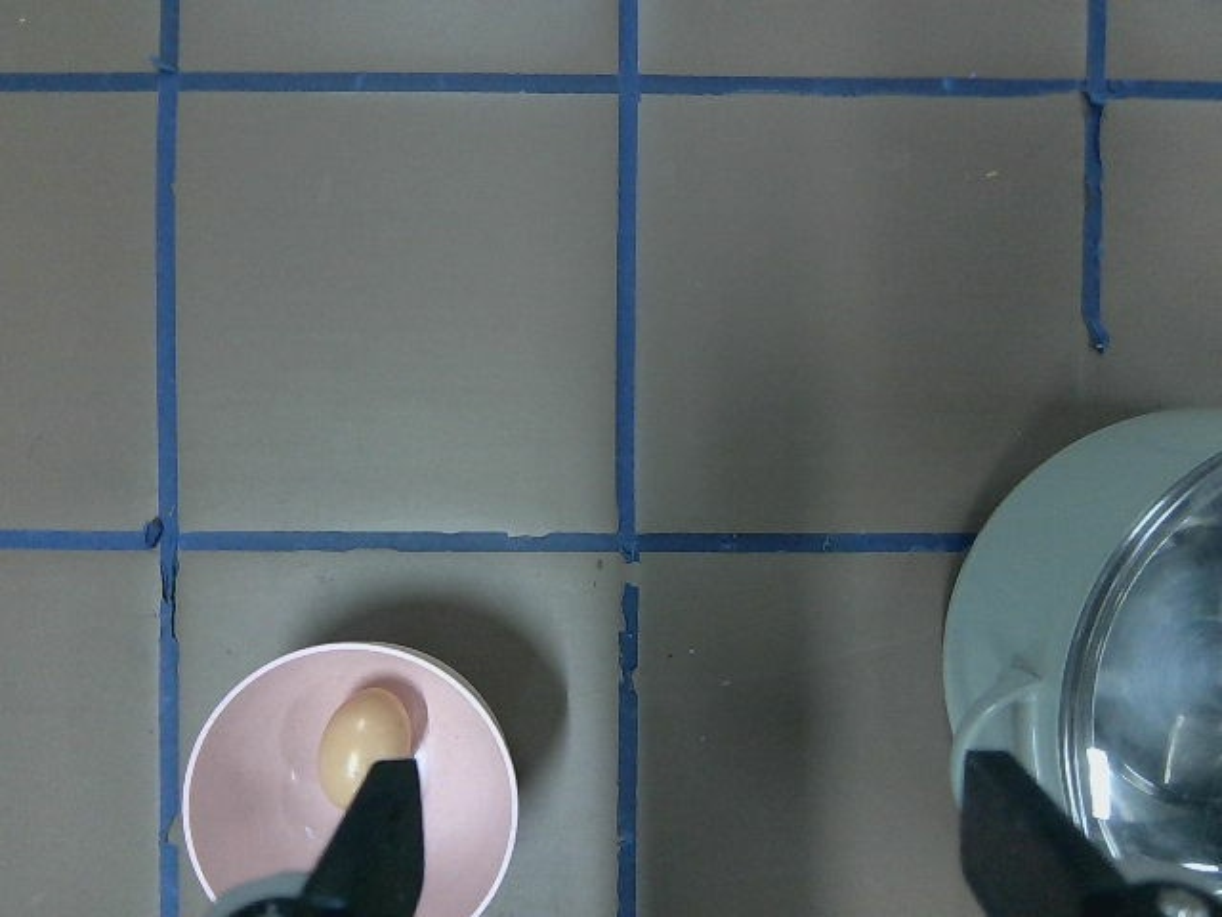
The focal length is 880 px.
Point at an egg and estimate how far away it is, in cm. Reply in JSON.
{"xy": [367, 730], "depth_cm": 43.2}
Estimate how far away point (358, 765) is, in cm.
43.1
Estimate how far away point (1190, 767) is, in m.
0.42
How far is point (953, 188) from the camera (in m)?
0.46
